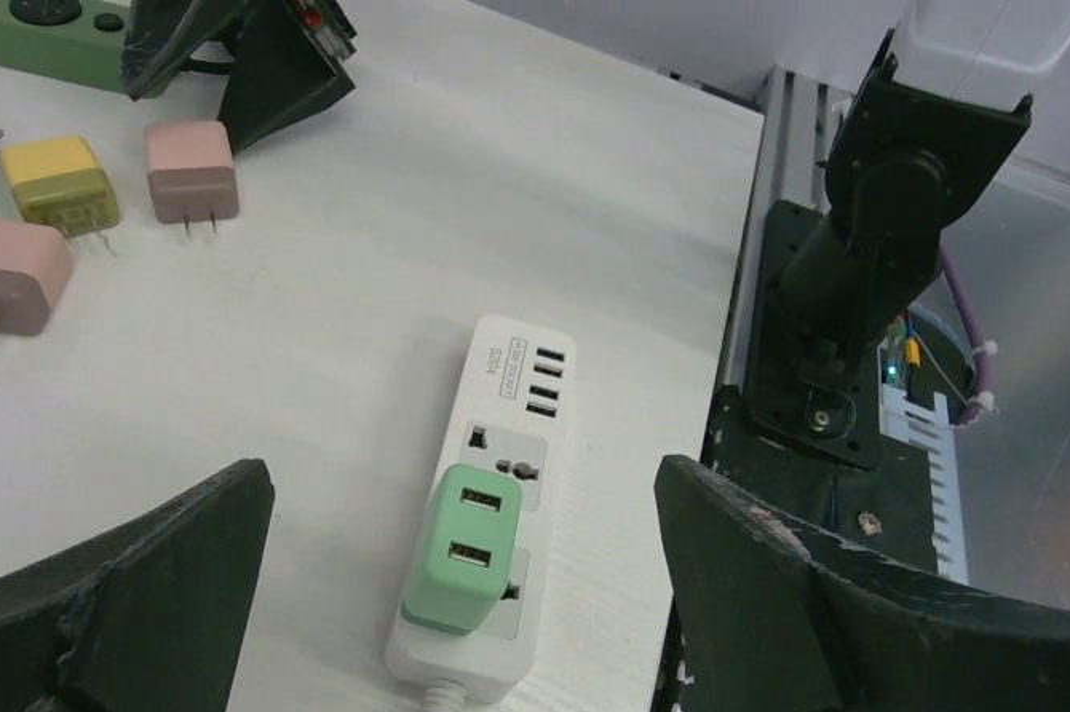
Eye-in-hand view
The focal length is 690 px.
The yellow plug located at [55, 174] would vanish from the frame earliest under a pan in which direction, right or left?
Right

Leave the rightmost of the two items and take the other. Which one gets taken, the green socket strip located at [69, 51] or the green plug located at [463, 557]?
The green socket strip

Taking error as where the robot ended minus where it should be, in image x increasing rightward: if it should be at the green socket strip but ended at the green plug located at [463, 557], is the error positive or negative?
Positive

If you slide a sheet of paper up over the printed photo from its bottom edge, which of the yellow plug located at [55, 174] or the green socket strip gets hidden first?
The yellow plug

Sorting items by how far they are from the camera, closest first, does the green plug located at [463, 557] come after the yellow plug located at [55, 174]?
No

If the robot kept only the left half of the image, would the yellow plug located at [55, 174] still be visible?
Yes

